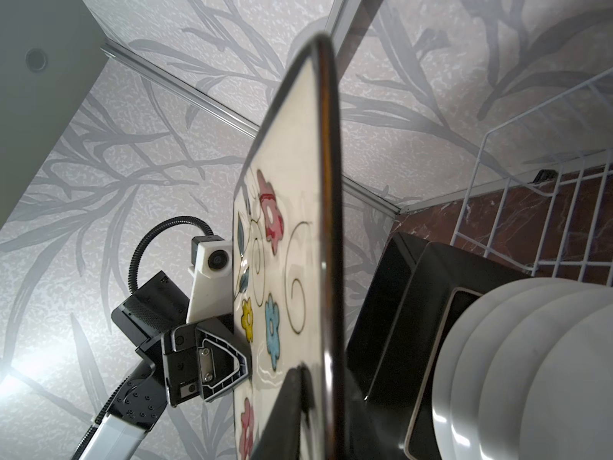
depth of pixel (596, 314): 147 mm.
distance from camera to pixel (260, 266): 150 mm.
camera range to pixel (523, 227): 392 mm.
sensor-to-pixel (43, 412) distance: 666 mm.
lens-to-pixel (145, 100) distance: 756 mm.
